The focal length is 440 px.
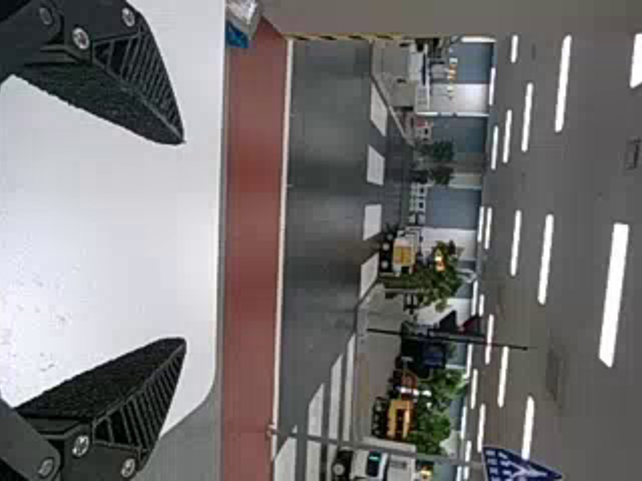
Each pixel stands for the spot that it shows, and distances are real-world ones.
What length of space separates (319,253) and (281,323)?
1139 millimetres

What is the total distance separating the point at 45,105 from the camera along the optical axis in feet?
1.13

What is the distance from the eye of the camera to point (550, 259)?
19.017ft

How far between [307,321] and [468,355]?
10.21m

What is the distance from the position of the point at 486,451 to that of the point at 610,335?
1.67 m

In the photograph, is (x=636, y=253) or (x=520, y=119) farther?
(x=520, y=119)

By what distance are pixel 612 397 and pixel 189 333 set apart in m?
4.14

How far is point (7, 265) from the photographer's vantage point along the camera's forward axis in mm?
324

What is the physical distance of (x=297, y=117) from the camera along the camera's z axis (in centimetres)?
339.7

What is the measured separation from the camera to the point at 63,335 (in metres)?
0.37

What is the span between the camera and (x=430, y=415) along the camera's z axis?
33.897 feet

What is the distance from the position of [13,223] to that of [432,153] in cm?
1267.6

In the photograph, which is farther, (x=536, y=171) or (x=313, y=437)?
(x=536, y=171)

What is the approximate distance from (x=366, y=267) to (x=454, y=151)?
625.4 centimetres

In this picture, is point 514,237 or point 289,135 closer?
point 289,135

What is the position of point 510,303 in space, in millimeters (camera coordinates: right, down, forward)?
(3737, 1244, 8319)

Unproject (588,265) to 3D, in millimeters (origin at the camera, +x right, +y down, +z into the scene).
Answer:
(2797, 262, 4338)

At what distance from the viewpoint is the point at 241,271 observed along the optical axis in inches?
103.15

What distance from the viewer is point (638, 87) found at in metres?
3.44

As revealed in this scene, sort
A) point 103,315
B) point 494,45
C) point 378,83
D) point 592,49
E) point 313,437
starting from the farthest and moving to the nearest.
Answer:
point 494,45 > point 378,83 > point 592,49 > point 313,437 > point 103,315

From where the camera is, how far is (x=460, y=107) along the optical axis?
39.055 ft

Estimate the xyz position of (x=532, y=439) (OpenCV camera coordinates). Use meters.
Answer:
(2.994, 2.825, 5.930)

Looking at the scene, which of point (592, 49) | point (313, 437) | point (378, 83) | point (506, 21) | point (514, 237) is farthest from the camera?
point (514, 237)
